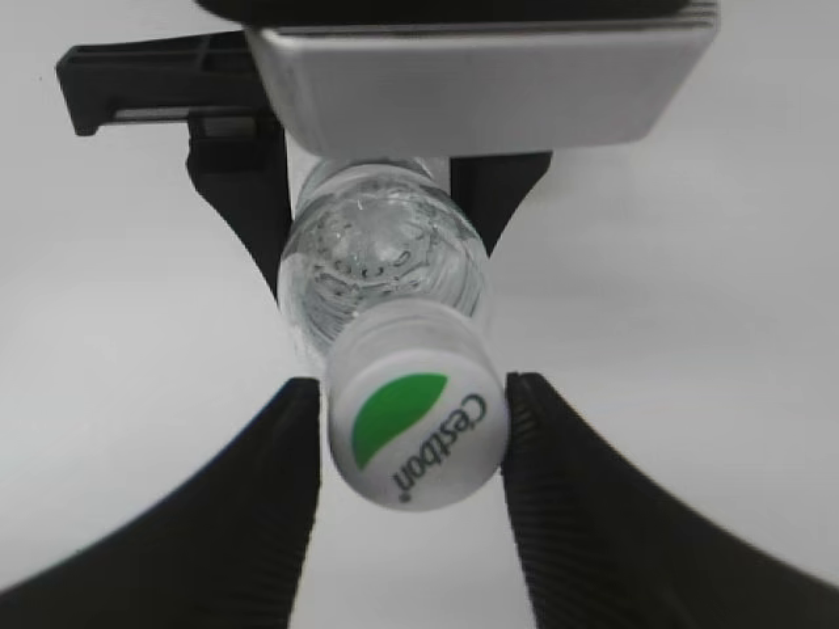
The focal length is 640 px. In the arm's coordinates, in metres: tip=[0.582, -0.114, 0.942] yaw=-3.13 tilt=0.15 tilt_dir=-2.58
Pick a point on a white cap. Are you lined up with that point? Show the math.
White cap: pixel (417, 402)
Where the gripper would land: (416, 425)
Offset right in the image ≈ -0.002 m
Offset up in the image ≈ 0.013 m
Image right, in the arm's axes = (cos(yaw), sin(yaw)) = (cos(-3.13), sin(-3.13)) = (-1.000, -0.012)
Image up, in the arm's axes = (-sin(yaw), cos(yaw)) = (0.012, -1.000)
Move = offset right × image right + offset up × image up = -0.002 × (-1.000, -0.012) + 0.013 × (0.012, -1.000) = (0.002, -0.013) m
Goal = tip + move = (0.582, -0.114) + (0.002, -0.013) = (0.584, -0.127) m
Length of the move = √(0.002² + (-0.013)²) = 0.013 m
Lined up (within 0.02 m)? 0.013 < 0.02, so yes
